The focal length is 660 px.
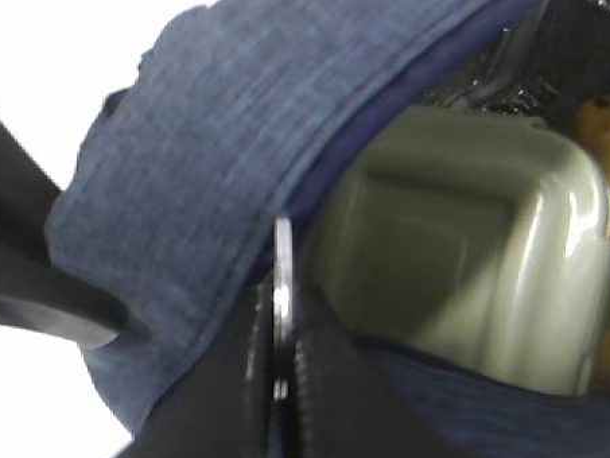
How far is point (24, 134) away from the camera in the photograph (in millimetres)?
410

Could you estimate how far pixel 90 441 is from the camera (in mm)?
307

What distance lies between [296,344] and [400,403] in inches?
0.76

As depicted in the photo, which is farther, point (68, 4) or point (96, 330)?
point (68, 4)

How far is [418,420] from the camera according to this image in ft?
0.26

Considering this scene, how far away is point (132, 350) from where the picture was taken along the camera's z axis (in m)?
0.14

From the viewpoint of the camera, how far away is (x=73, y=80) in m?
0.43

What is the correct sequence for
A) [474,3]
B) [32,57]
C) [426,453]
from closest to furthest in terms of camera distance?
[426,453] < [474,3] < [32,57]

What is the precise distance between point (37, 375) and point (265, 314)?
0.864ft

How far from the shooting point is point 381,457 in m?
0.07

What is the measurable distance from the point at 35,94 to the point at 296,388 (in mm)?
397

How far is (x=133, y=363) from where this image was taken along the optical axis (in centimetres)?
13.6

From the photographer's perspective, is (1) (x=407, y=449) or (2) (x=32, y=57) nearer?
(1) (x=407, y=449)

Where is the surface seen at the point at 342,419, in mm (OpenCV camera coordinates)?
(4, 22, 78)

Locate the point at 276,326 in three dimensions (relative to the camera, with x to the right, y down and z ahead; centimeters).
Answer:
(-0.4, 1.5, 10.3)

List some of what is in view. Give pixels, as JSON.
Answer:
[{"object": "lunch box", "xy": [470, 256]}]

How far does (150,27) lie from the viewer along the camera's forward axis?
1.444 ft

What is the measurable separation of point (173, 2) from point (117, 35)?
4.5 cm
